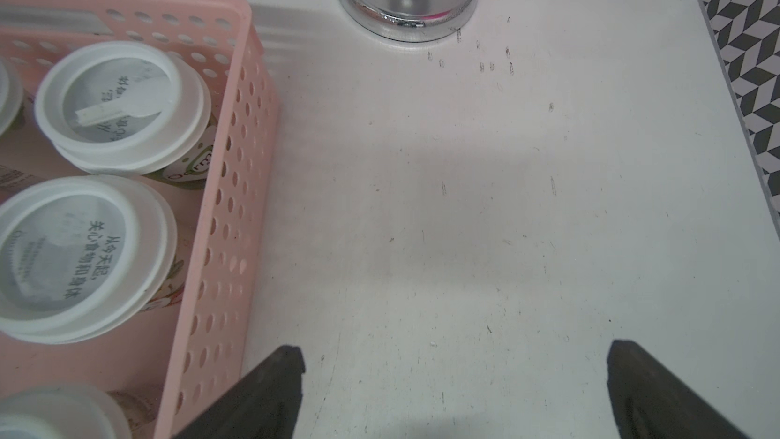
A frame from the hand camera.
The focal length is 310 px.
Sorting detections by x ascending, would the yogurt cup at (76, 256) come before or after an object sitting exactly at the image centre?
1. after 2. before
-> 2.
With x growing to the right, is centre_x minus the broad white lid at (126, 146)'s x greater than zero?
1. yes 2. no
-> 1.
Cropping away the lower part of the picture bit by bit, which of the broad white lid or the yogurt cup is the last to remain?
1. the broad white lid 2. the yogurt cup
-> 1.
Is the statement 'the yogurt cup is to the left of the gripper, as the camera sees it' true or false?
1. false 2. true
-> 2.
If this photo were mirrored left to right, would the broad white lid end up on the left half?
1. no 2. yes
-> 1.
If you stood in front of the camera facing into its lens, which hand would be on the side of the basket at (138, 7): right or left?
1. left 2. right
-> 2.
